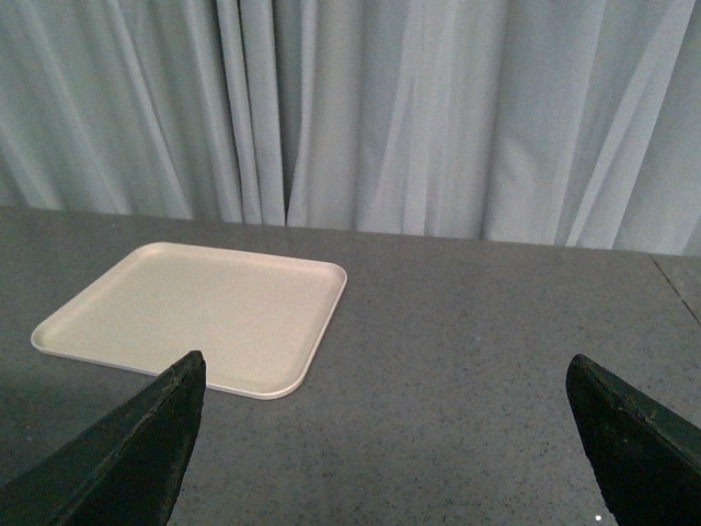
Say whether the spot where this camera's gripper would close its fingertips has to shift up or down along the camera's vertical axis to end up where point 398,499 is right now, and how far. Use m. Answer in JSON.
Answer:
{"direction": "down", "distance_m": 0.149}

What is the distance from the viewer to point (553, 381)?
0.416 meters

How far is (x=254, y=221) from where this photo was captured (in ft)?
2.344

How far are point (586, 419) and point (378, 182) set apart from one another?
0.542m

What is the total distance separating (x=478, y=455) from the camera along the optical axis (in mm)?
352

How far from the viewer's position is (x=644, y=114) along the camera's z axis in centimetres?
49.3

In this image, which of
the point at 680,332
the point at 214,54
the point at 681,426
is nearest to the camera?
the point at 681,426

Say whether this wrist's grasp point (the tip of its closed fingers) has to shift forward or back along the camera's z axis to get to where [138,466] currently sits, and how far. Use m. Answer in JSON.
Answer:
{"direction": "back", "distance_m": 0.028}

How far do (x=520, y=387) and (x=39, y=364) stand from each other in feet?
1.591

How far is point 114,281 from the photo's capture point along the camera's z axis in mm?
573

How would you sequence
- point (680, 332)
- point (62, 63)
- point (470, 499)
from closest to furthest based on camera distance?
point (470, 499), point (680, 332), point (62, 63)

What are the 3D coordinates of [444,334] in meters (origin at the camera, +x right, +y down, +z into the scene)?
(0.102, 0.073, 0.476)

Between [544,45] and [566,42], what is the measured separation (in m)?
0.022

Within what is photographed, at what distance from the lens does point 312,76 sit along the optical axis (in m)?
0.553

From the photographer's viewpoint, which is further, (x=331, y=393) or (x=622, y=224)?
(x=622, y=224)

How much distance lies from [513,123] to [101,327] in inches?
21.61

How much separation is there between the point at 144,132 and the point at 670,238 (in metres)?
0.765

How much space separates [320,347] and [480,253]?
0.960 ft

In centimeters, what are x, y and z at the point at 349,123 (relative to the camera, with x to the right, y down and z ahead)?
(-0.1, -19.9, 59.7)

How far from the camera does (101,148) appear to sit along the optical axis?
69.3cm

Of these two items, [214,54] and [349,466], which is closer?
[349,466]

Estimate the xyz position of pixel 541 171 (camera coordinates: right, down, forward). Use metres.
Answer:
(0.246, -0.125, 0.560)

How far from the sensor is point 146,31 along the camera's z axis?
1.909 feet

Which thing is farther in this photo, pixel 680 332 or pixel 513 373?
pixel 680 332

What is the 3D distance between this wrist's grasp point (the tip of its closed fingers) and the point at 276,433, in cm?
30.5

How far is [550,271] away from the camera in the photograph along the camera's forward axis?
582 millimetres

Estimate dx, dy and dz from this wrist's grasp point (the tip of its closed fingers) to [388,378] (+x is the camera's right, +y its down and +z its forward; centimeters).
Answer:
(2.8, 8.5, 32.3)
